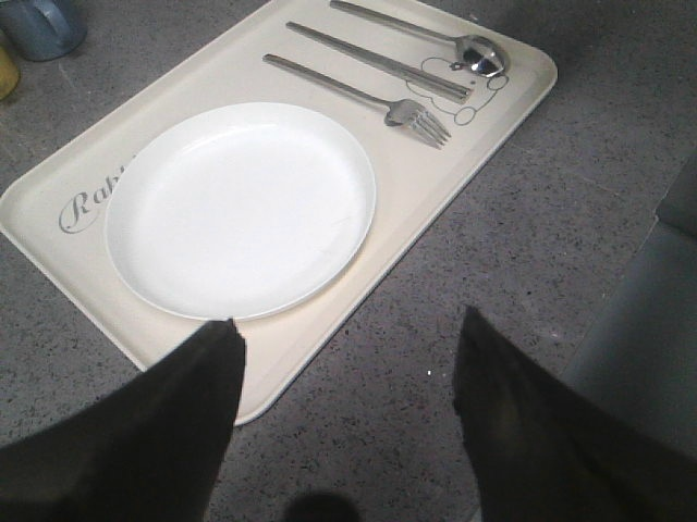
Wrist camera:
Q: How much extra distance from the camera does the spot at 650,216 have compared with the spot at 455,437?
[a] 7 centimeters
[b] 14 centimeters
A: [a] 7 centimeters
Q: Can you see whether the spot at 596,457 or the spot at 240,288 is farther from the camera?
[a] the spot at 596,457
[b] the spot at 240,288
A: [b] the spot at 240,288
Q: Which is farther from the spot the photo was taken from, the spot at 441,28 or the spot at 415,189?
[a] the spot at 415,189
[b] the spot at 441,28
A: [b] the spot at 441,28
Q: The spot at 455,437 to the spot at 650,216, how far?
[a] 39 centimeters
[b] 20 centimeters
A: [b] 20 centimeters
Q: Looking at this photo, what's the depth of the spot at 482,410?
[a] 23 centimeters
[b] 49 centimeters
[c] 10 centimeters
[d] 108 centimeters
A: [c] 10 centimeters
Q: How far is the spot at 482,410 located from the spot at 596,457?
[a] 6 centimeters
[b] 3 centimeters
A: [b] 3 centimeters
